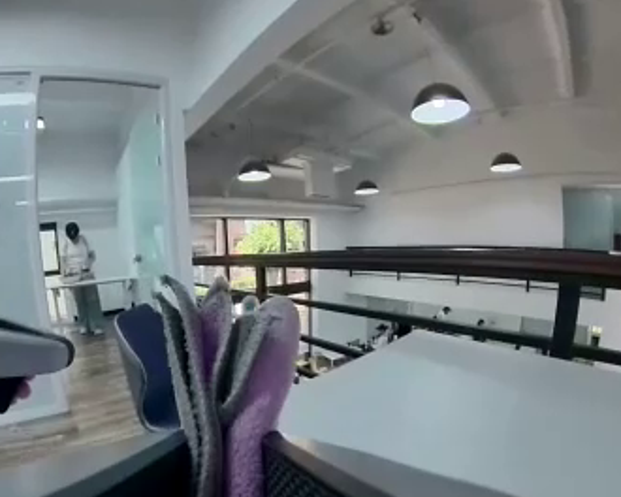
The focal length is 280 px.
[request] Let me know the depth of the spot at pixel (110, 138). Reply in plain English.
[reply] Looking through the camera, the spot at pixel (110, 138) is about 1.76 m away.
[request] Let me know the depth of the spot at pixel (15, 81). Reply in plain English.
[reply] Looking through the camera, the spot at pixel (15, 81) is about 1.15 m away.
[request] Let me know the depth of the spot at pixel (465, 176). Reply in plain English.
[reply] Looking through the camera, the spot at pixel (465, 176) is about 6.02 m away.
